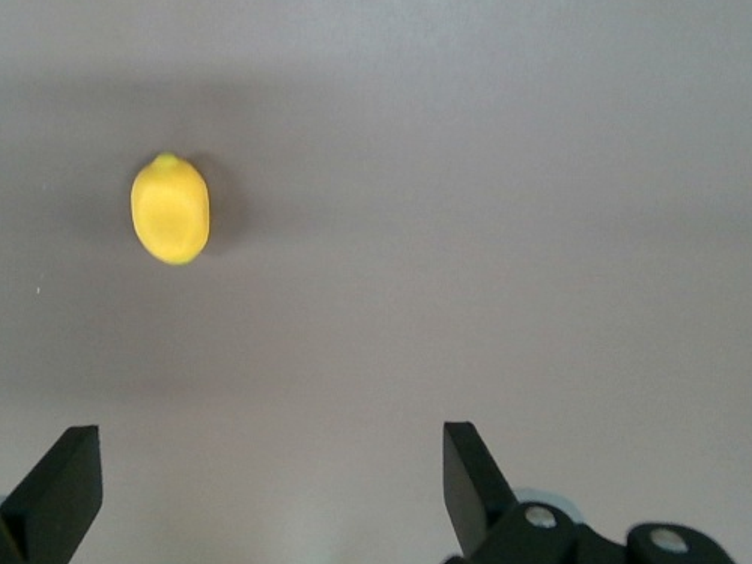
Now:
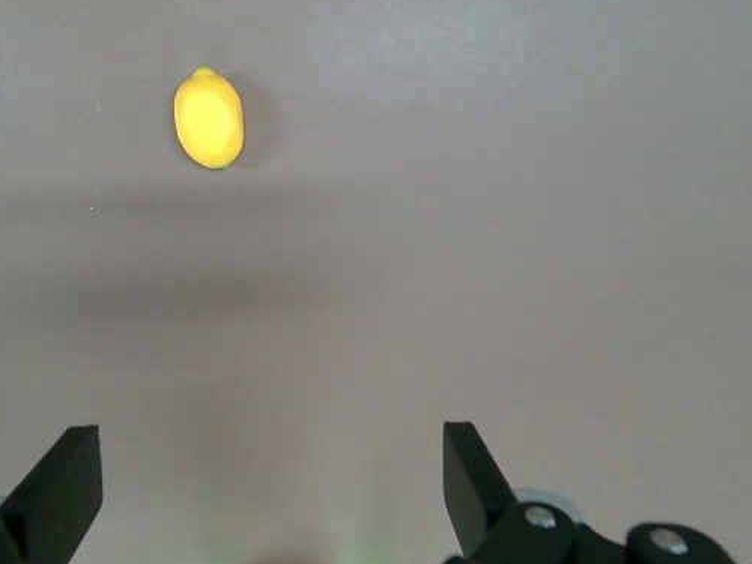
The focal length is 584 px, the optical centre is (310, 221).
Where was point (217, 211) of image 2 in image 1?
[180, 297]
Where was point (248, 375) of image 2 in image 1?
[212, 459]
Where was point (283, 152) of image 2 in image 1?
[254, 239]
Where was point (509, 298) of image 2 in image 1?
[487, 391]
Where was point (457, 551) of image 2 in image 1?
on the gripper
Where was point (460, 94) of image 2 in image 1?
[450, 184]
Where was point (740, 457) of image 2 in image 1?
hidden
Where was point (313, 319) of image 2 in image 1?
[282, 407]
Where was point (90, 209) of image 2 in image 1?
[39, 291]
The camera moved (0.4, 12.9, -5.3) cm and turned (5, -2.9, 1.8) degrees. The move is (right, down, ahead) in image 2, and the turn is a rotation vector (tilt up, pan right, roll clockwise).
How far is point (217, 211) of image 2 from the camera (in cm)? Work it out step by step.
Same point in image 1: (180, 297)
Lens distortion: small
With the camera's turn undone = (180, 297) rotated by (-5, 2.9, -1.8) degrees = (212, 352)
Parallax in y = 352 - 211 = 141 px
Pixels from centre = 352 - 221 = 131 px
Depth = (focal length × move down - pixels from centre × move ahead) / parallax = (584 × 12.9 - 131 × (-5.3)) / 141 = (7533.6 - (-694.3)) / 141 = 8227.9 / 141 = 58.4 cm
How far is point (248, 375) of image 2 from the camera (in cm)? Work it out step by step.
Same point in image 1: (212, 459)
Lens distortion: small
With the camera's turn undone = (212, 459) rotated by (-5, 2.9, -1.8) degrees = (247, 521)
Parallax in y = 521 - 375 = 146 px
Pixels from centre = 521 - 221 = 300 px
Depth = (focal length × move down - pixels from centre × move ahead) / parallax = (584 × 12.9 - 300 × (-5.3)) / 146 = (7533.6 - (-1590)) / 146 = 9123.6 / 146 = 62.5 cm
